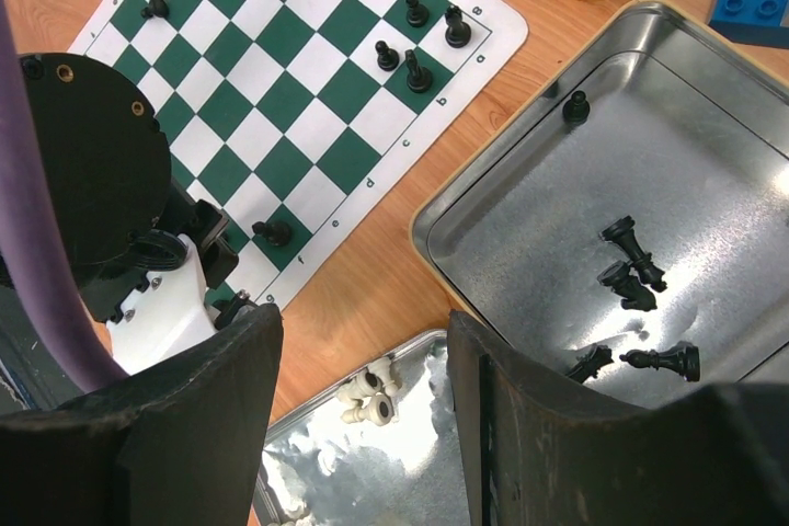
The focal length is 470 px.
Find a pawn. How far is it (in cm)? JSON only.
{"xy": [377, 367], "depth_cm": 30.2}
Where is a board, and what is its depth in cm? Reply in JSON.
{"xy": [299, 128], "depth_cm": 35.3}
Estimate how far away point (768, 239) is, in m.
0.258
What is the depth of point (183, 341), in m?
0.191
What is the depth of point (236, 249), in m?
0.357
